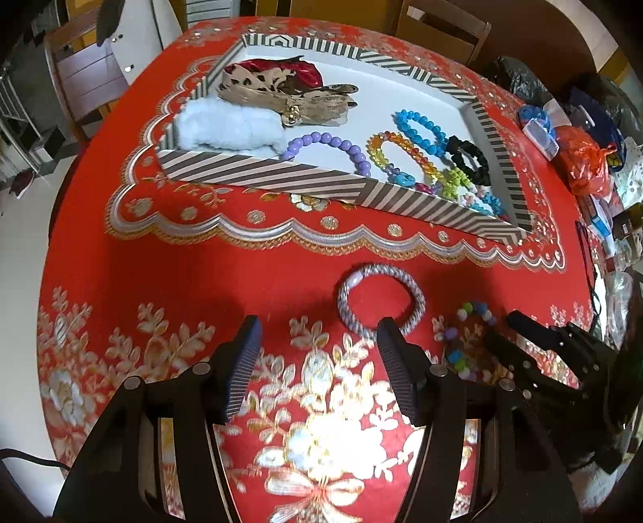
Q1. Please report the distance between the lens and the box near [281, 185]. Use cm. A rough figure will do. Don't use digits.
A1. Sixteen centimetres

Q2. Which is farther out, the point at [126, 345] or the point at [502, 312]?
A2. The point at [502, 312]

Q3. Find the distance between the point at [231, 286] and the camera. Use cm. A rough figure will do. Don't use digits.
A3. Fifteen centimetres

Q4. Distance, the box near [281, 185] to the point at [126, 345] in cm? A rough figure will do. Don't use digits.
A4. Fifteen centimetres

Q5. From the camera, how far is the point at [322, 412] in cm? A rough figure will do. Don't use digits.
A5. Thirteen centimetres

Q6. Need depth of the point at [145, 154] from the camera. Use cm. A rough figure will do. Don't use digits.
A6. Seventeen centimetres

Q7. How far is the point at [290, 393] to the point at [446, 208] in cm? A rough figure will do. Don't use digits.
A7. Sixteen centimetres

